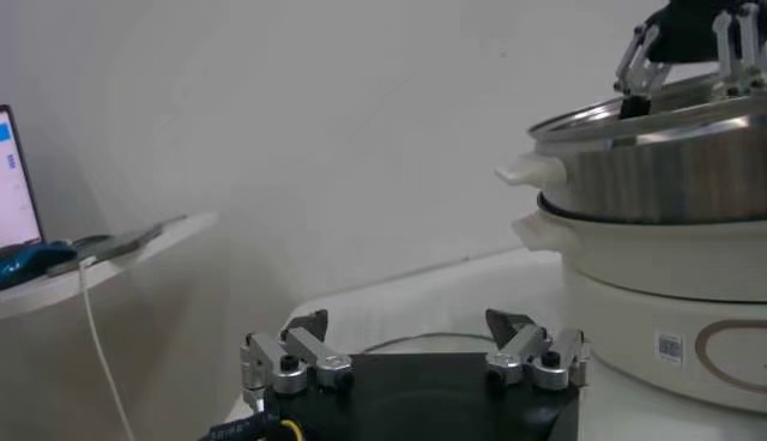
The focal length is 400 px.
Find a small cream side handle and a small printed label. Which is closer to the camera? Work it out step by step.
Small cream side handle: at (536, 170), depth ≈ 32.9 cm
Small printed label: at (669, 343), depth ≈ 28.5 cm
Comparison: 28.5 < 32.9
Closer to the camera: small printed label
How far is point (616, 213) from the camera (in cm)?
28.6
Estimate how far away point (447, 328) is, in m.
0.499
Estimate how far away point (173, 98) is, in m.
0.664
